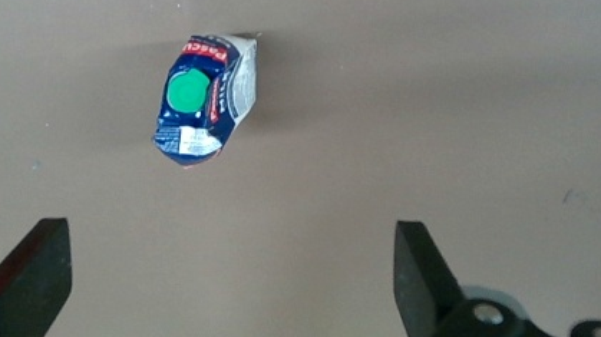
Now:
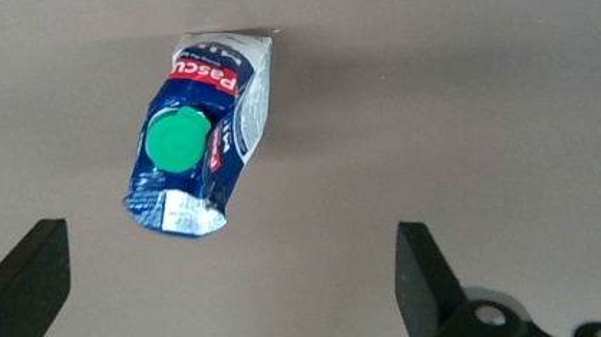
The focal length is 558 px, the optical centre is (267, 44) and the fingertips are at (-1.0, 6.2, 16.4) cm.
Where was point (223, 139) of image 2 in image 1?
[219, 101]
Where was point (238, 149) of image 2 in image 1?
[231, 113]
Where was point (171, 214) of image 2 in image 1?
[184, 143]
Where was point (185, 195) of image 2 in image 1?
[194, 130]
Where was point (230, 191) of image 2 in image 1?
[225, 139]
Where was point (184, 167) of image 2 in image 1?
[193, 109]
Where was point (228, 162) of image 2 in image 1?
[224, 120]
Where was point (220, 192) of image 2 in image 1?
[218, 134]
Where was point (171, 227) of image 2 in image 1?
[185, 151]
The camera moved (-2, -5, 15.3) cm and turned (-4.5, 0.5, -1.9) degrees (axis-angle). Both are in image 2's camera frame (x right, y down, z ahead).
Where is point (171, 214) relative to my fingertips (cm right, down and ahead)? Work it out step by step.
Match in image 1: (184, 143)
Lens distortion: small
Without the rotation = (184, 143) rotated by (4.5, -0.5, 1.9) degrees = (177, 96)
Parallax in y = 96 - 214 = -118 px
Pixels from centre = 96 - 44 = 52 px
Depth = (focal length · move down - pixels from centre · move ahead) / parallax = (558 · (-5) - 52 · 15.3) / (-118) = (-2790 - 795.6) / (-118) = -3585.6 / (-118) = 30.4 cm
Right of the camera = (x - centre x) · depth / focal length = (171 - 267) · 30.4 / 558 = -5.2 cm
Down from the camera = (y - centre y) · depth / focal length = (214 - 44) · 30.4 / 558 = 9.3 cm
Offset = (right, down, depth) - fingertips = (-5.2, 9.3, 30.4) - (-1.0, 6.2, 16.4) = (-4.2, 3.1, 14.0) cm
Between the fingers? no
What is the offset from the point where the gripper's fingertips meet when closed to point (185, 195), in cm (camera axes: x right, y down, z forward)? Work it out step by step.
Match in image 1: (194, 130)
Lens distortion: small
Without the rotation = (194, 130) rotated by (4.5, -0.5, 1.9) degrees = (188, 83)
Parallax in y = 83 - 195 = -112 px
Pixels from centre = 83 - 44 = 39 px
Depth = (focal length · move down - pixels from centre · move ahead) / parallax = (558 · (-5) - 39 · 15.3) / (-112) = (-2790 - 596.7) / (-112) = -3386.7 / (-112) = 30.2 cm
Right of the camera = (x - centre x) · depth / focal length = (185 - 267) · 30.2 / 558 = -4.4 cm
Down from the camera = (y - centre y) · depth / focal length = (195 - 44) · 30.2 / 558 = 8.2 cm
Offset = (right, down, depth) - fingertips = (-4.4, 8.2, 30.2) - (-1.0, 6.2, 16.4) = (-3.4, 2.0, 13.8) cm
Between the fingers? no
